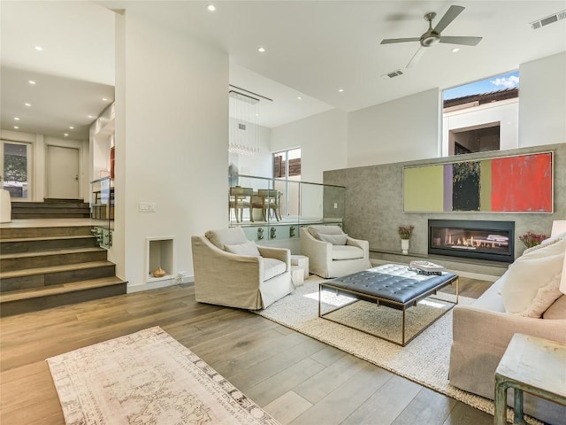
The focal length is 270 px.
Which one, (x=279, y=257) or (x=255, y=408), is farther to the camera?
(x=279, y=257)

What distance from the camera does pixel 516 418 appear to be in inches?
52.7

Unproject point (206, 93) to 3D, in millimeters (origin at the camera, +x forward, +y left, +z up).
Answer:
(4434, 1262, 1962)

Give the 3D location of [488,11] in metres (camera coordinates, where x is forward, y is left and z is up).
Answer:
(3.55, -2.71, 2.64)

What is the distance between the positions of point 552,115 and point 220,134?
5.59m

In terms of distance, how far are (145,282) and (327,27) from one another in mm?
4500

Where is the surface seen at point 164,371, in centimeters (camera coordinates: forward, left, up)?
(191, 84, -113)

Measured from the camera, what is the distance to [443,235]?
562 centimetres

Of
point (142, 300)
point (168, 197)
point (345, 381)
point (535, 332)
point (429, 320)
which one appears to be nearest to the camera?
point (535, 332)

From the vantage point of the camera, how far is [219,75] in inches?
180

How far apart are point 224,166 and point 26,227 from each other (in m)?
3.00

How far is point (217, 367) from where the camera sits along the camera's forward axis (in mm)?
1958

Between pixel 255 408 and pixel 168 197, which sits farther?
pixel 168 197

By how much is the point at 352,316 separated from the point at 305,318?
1.70ft

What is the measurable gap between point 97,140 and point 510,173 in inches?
411

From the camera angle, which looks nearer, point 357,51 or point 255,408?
point 255,408

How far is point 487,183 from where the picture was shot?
4855 mm

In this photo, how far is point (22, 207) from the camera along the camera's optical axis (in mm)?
7387

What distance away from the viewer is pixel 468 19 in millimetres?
3705

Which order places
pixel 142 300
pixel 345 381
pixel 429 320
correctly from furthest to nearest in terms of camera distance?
pixel 142 300 > pixel 429 320 > pixel 345 381

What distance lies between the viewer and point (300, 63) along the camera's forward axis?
4.93 meters

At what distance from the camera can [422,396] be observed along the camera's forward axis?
65.8 inches

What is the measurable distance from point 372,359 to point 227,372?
3.59 feet
